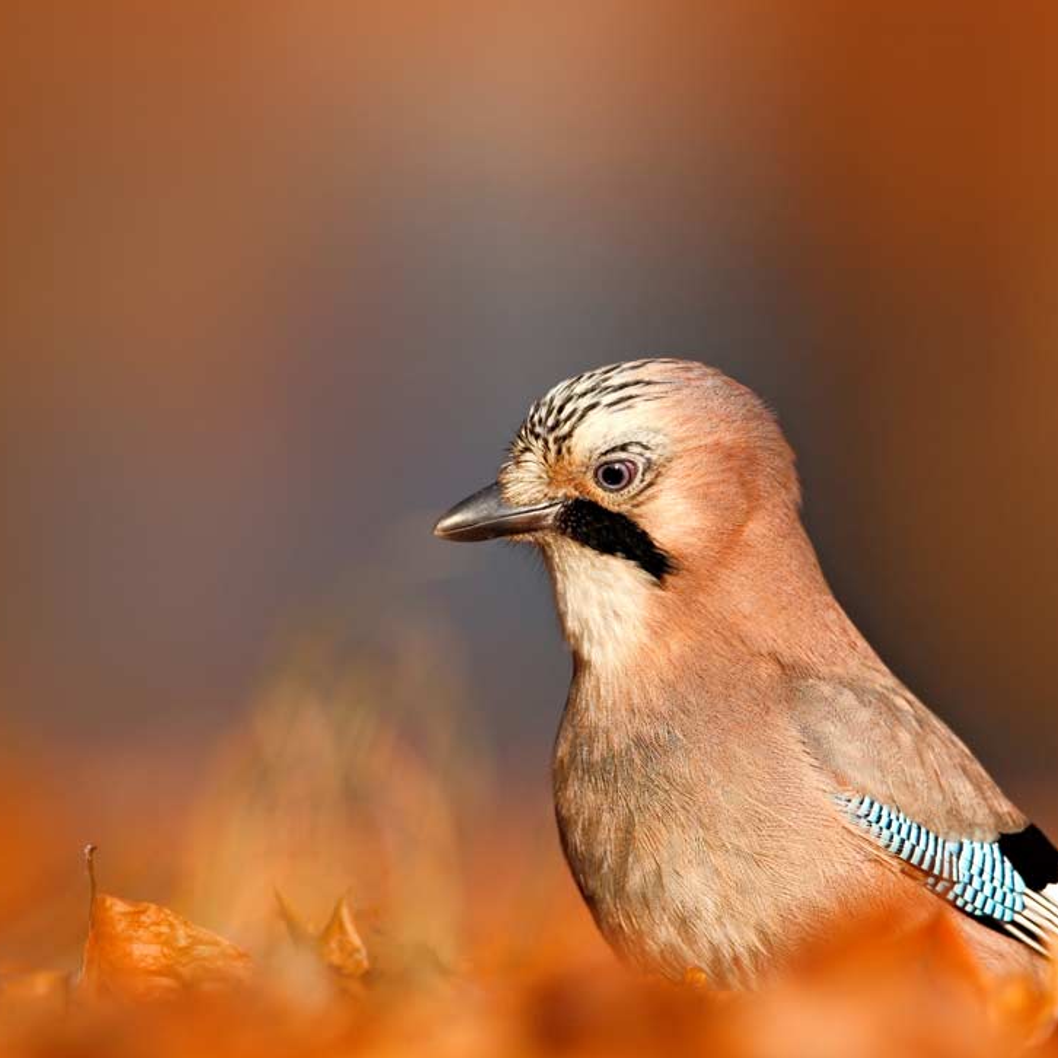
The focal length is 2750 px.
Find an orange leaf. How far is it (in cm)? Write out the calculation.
Pixel: (152, 952)
Edges: (88, 934), (247, 975)
Size in the image = √((247 − 88)² + (975 − 934)²) = 164 px
Real size ≈ 2.9 cm
Depth = focal length × real size / size in the image = 2750 × 2.9 / 164 = 48.6 cm
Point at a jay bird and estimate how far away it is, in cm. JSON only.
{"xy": [757, 713], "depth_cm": 58.9}
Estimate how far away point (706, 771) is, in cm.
57.3
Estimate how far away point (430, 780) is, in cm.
66.6
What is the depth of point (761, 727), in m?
0.58
